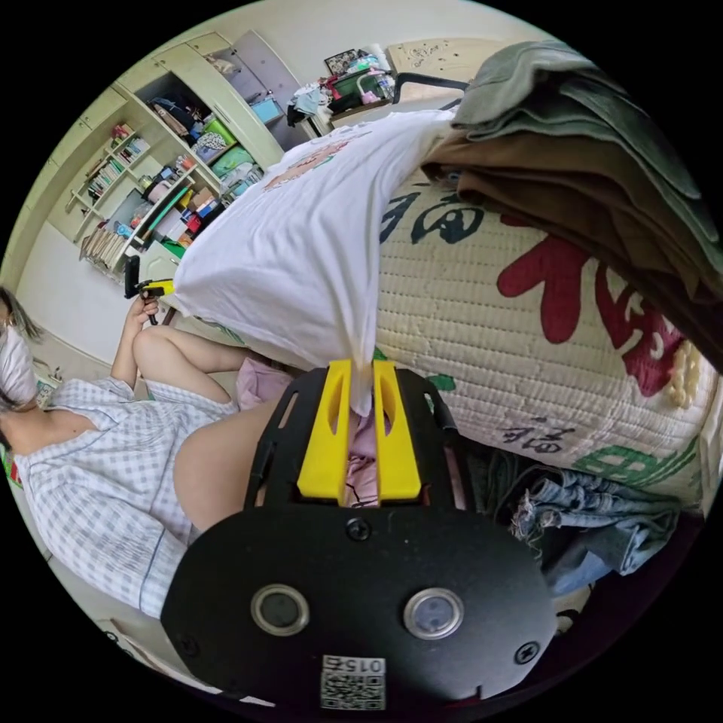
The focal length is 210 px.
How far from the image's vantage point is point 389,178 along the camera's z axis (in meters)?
0.18

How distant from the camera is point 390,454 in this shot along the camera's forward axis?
69mm

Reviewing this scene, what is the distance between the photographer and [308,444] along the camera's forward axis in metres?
0.07

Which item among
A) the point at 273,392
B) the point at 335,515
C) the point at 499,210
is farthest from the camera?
the point at 273,392

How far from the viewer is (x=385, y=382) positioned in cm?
10.2

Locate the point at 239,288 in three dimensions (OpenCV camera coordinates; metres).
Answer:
(-0.163, -0.102, 0.240)

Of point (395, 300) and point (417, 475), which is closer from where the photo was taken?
point (417, 475)

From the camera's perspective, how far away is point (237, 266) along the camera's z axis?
21.9 centimetres

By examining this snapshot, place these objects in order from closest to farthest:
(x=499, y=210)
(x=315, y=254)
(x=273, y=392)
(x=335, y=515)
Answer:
(x=335, y=515) < (x=499, y=210) < (x=315, y=254) < (x=273, y=392)

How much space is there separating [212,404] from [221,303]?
353 mm

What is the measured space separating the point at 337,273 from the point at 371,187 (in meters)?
0.12

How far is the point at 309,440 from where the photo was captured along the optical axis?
7.3 cm

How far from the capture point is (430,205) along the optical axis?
5.77 inches

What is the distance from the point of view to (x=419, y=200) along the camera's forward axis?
154mm

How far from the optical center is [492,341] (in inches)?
4.74

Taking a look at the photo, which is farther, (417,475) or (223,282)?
(223,282)

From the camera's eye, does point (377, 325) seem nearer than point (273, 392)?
Yes

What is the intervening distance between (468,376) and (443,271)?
0.07 metres

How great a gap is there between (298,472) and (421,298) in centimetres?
13.1

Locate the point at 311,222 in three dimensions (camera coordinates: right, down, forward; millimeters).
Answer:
(-51, -141, 176)

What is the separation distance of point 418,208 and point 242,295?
0.766ft

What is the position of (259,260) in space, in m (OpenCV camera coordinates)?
(-0.115, -0.116, 0.200)

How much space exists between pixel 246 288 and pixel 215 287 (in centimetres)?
10.1
